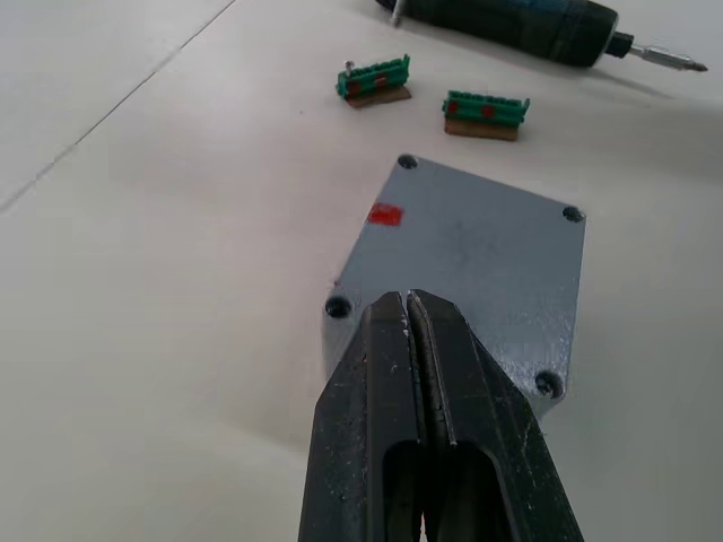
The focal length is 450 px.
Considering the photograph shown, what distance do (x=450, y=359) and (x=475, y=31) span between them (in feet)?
0.96

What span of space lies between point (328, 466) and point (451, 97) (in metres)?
0.22

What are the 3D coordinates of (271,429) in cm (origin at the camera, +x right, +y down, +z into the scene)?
(-3.0, 5.4, 14.9)

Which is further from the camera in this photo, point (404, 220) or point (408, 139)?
point (408, 139)

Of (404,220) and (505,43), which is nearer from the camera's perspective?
(404,220)

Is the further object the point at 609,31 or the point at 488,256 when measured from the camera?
the point at 609,31

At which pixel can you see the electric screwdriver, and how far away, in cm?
(508, 20), 28.1 cm

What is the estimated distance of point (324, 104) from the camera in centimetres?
25.5

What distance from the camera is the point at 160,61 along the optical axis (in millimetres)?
273

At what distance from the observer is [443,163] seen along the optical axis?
0.23 m

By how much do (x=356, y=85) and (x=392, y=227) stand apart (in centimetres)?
14.2

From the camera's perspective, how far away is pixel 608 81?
286 millimetres

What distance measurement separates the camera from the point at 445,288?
122 mm

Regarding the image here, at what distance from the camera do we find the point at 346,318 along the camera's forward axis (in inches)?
4.37

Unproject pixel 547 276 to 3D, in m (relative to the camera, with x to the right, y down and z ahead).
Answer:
(0.054, 0.002, 0.128)

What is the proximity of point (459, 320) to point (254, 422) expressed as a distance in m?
0.10

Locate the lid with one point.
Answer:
[475,254]

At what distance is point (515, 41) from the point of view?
0.950 feet

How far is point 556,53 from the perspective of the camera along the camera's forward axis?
0.929ft
